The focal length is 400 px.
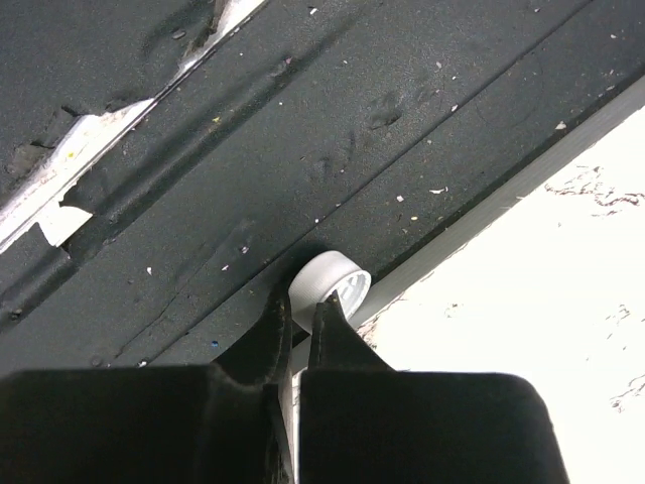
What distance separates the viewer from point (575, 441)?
17.9cm

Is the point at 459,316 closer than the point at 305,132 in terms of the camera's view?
No

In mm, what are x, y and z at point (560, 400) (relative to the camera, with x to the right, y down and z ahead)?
(102, 68, 170)

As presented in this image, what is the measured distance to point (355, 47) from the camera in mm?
116

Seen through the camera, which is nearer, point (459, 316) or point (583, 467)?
point (459, 316)

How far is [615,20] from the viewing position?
0.127 meters

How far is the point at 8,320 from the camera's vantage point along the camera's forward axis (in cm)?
12.7

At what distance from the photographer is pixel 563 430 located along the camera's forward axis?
0.577 feet

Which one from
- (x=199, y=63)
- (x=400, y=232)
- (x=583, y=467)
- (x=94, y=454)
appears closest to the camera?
(x=94, y=454)

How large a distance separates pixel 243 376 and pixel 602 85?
147 millimetres

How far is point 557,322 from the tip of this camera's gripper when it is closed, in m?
0.100

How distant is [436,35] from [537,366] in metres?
0.133

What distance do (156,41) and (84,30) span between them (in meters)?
0.018

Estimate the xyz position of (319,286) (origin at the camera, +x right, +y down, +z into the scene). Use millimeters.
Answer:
(-2, 14, 126)

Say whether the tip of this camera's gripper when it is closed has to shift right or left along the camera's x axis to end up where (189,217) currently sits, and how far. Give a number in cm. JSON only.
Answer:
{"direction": "left", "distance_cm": 3.7}

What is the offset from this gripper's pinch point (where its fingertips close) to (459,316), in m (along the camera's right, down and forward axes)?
(0.057, 0.008, 0.000)

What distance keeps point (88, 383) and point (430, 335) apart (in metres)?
0.133

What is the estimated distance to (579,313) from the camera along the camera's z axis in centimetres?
15.6

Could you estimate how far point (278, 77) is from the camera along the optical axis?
4.52 inches

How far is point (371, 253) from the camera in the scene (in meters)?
0.143

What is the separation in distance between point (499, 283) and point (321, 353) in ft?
0.296

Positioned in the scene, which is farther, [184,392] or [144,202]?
[144,202]

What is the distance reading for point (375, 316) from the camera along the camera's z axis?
14.5 cm

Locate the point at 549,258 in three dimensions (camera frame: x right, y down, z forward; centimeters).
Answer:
(8.4, 0.5, 14.6)

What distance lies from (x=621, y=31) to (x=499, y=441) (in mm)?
154

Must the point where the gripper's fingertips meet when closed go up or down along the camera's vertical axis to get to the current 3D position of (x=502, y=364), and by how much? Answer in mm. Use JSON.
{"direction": "down", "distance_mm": 29}

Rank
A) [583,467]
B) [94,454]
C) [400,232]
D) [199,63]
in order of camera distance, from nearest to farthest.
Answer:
1. [94,454]
2. [199,63]
3. [400,232]
4. [583,467]
